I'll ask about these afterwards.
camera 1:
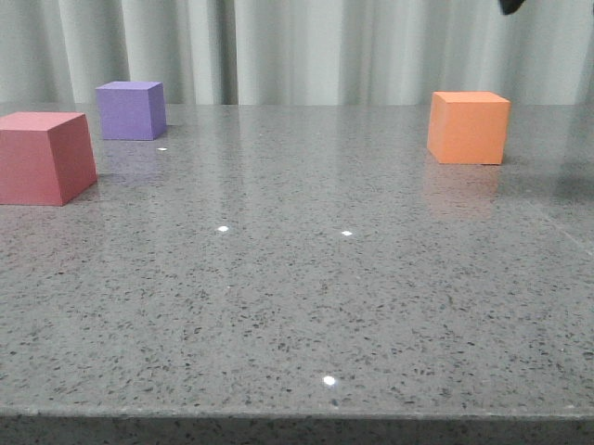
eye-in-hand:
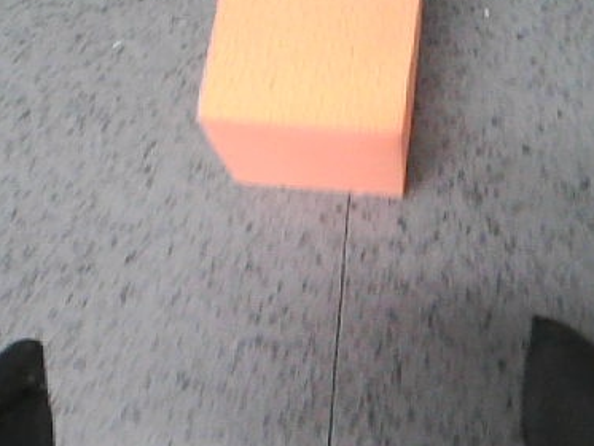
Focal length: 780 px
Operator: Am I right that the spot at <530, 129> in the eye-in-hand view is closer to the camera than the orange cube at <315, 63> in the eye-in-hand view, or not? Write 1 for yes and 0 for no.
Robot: 0
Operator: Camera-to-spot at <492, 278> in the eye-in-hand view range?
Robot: The camera is 26.6cm from the spot at <492, 278> in the eye-in-hand view.
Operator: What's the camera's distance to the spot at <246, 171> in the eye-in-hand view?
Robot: 27.0cm.
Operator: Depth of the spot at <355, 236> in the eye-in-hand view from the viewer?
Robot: The depth is 27.4cm.
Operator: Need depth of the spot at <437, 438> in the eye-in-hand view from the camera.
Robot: Roughly 25.5cm.
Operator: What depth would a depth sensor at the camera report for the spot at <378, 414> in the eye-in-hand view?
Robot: The depth is 25.8cm.
